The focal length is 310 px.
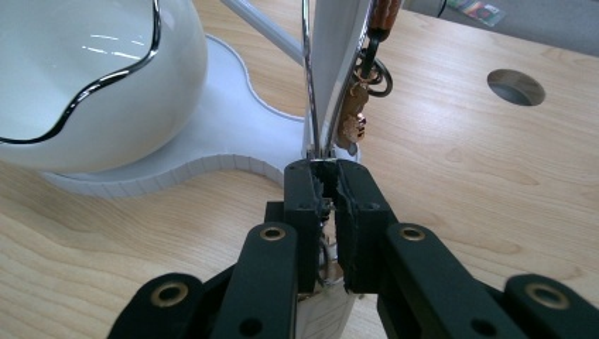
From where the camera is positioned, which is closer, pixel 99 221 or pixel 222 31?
pixel 99 221

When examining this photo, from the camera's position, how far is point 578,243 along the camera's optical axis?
0.190 metres

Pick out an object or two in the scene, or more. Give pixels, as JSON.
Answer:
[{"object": "chain", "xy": [314, 112]}]

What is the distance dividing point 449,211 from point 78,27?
26.7 cm

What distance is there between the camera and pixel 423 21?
12.83 inches

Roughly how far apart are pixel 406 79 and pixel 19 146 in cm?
26.5

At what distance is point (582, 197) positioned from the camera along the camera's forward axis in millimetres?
209

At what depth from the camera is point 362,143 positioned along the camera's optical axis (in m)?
0.227

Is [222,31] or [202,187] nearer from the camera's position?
[202,187]

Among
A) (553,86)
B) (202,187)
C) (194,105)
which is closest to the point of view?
(194,105)

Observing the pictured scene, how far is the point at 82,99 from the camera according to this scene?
123 mm

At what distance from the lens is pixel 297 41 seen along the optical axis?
141mm

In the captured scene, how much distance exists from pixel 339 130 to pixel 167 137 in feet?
0.329

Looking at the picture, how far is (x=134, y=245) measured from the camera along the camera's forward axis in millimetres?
177

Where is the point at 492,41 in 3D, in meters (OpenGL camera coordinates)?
(0.198, 0.130, -0.312)

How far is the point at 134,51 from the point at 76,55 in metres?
0.039

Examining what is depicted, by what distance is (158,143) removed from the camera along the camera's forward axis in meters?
0.169

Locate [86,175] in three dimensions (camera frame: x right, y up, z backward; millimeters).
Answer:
(-129, -4, -186)
